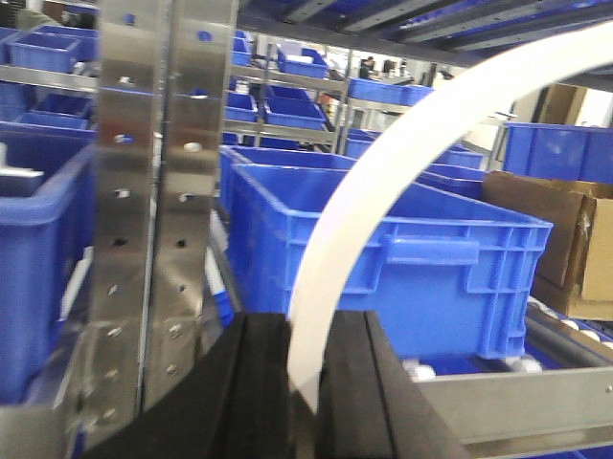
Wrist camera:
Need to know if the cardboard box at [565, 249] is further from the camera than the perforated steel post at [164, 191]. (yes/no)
yes

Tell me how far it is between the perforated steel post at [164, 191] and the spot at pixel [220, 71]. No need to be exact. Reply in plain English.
A straight line from the perforated steel post at [164, 191] to the spot at pixel [220, 71] would be 0.13 m long.

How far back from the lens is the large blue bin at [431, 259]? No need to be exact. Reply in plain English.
Measured from the camera, the large blue bin at [431, 259] is 0.50 m away.

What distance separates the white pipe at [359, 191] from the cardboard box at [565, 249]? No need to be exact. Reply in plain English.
The vector from the white pipe at [359, 191] to the cardboard box at [565, 249] has a length of 0.76 m.

